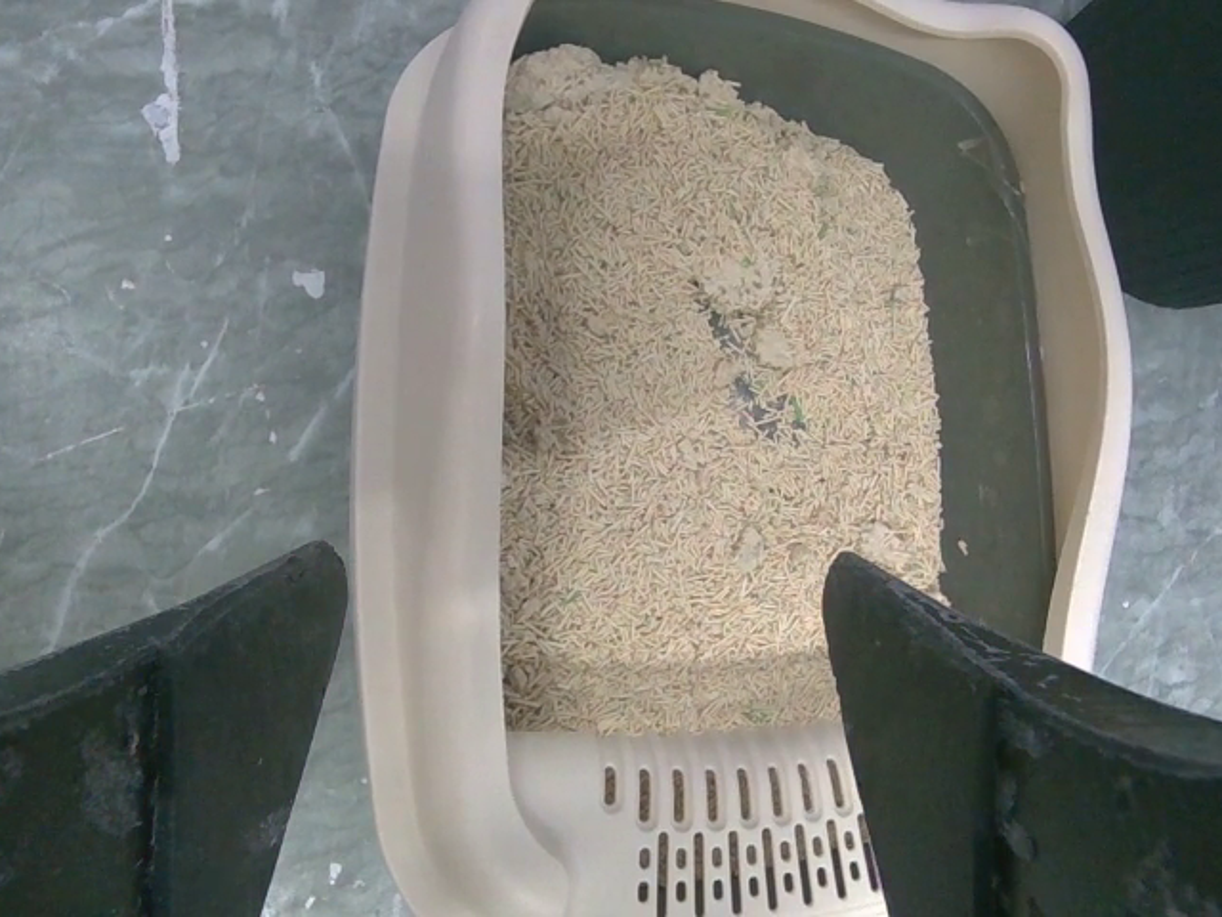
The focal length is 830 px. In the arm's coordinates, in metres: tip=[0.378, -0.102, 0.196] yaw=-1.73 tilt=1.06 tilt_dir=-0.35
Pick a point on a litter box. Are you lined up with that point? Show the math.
Litter box: at (541, 822)
Going straight down, the gripper lands at: (492, 567)
Error right in the image: about 0.020 m
Error up in the image: about -0.077 m
Image right, in the arm's axes = (cos(yaw), sin(yaw)) = (cos(-1.73), sin(-1.73)) = (-0.159, -0.987)
Image up, in the arm's axes = (-sin(yaw), cos(yaw)) = (0.987, -0.159)
Move = error right * image right + error up * image up = 0.020 * (-0.159, -0.987) + (-0.077) * (0.987, -0.159) = (-0.079, -0.007) m
Goal = tip + move = (0.378, -0.102) + (-0.079, -0.007) = (0.299, -0.109) m
Distance to move = sqrt((-0.079)^2 + (-0.007)^2) = 0.079 m
Lined up (within 0.02 m)? 0.079 >= 0.02, so no
